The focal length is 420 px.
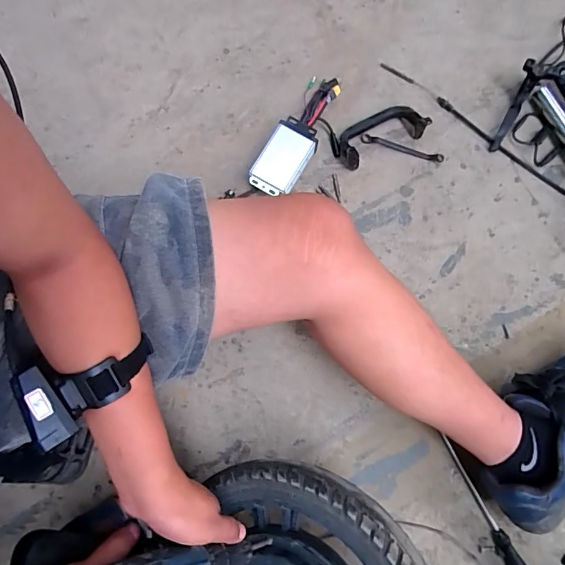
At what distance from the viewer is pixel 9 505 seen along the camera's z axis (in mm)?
591

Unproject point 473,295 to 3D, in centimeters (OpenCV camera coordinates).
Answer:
(30.1, 2.0, 66.3)

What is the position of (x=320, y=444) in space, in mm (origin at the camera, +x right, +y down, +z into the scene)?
(56, 241, 622)

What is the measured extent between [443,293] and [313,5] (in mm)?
554

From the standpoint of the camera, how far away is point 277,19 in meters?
0.73

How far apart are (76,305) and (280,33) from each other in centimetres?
60.7

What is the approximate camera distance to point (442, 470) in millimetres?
618

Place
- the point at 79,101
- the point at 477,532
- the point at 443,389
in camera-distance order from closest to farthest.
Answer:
the point at 443,389, the point at 477,532, the point at 79,101

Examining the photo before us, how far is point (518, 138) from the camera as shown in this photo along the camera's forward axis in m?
0.71

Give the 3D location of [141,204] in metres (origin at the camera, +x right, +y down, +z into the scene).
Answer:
(-0.138, -0.076, 0.411)

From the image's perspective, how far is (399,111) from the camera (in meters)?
0.70

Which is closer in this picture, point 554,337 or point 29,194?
point 29,194

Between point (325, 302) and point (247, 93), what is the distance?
450 millimetres

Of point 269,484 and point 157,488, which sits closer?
point 157,488

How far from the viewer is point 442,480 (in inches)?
24.26

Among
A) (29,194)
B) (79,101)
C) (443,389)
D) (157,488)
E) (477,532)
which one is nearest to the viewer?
(29,194)

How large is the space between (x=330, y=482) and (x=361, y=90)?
1.999ft

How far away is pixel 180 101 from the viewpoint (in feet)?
2.29

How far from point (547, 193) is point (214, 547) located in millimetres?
711

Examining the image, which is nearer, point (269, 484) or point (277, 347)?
point (269, 484)

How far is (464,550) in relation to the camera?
0.60 metres

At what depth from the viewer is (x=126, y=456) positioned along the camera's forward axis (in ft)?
1.21

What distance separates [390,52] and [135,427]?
0.71 meters
